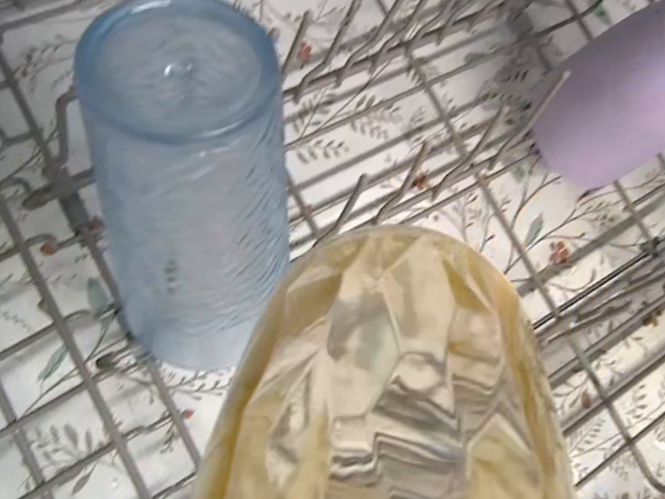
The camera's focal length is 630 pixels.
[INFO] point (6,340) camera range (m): 0.342
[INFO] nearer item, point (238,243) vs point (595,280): point (238,243)
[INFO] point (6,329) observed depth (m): 0.344
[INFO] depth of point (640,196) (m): 0.455
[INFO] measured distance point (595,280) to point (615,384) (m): 0.067
